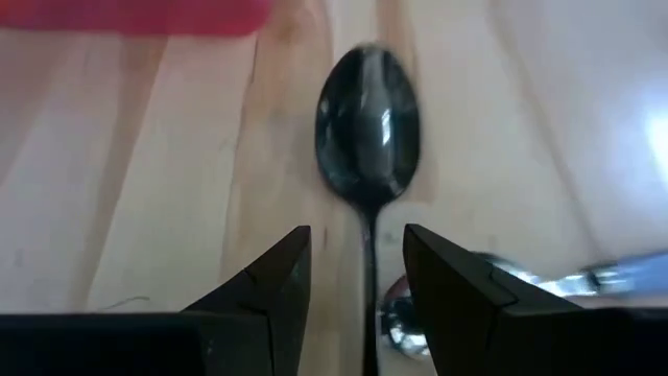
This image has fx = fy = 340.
What's the straight-line gap from fingertip to the dark spoon located at (370,118)? A rough figure will do.
=> 2 inches
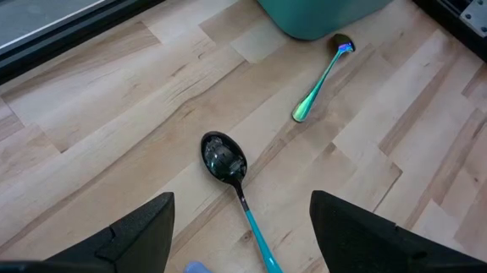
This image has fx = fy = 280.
What's the straight-line gap from fingertip to the teal handle located at (265,251)? A rough figure will do.
=> 7 inches
